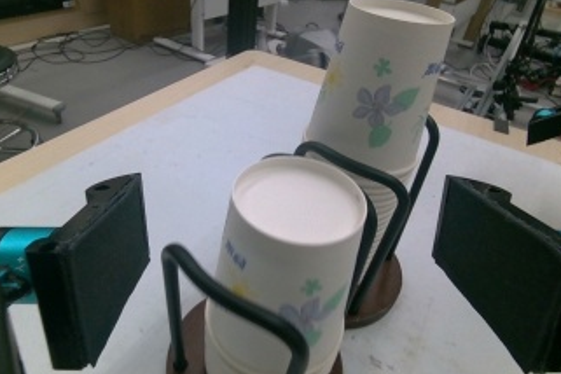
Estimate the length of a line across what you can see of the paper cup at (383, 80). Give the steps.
Physical span ~ 5.5 cm
Endpoints: (330, 63), (431, 97)
Span in the image = sqrt((431 - 330)**2 + (97 - 63)**2) = 107 px
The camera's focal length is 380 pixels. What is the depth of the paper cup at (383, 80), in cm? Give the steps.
Distance from the camera = focal length * physical span / span in the image = 380 * 5.5 / 107 = 19.5 cm
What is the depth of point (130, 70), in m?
2.12
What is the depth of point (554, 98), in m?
2.34
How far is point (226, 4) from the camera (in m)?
2.25
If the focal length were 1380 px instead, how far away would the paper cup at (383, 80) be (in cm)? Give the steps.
Distance from the camera = focal length * physical span / span in the image = 1380 * 5.5 / 107 = 70.9 cm
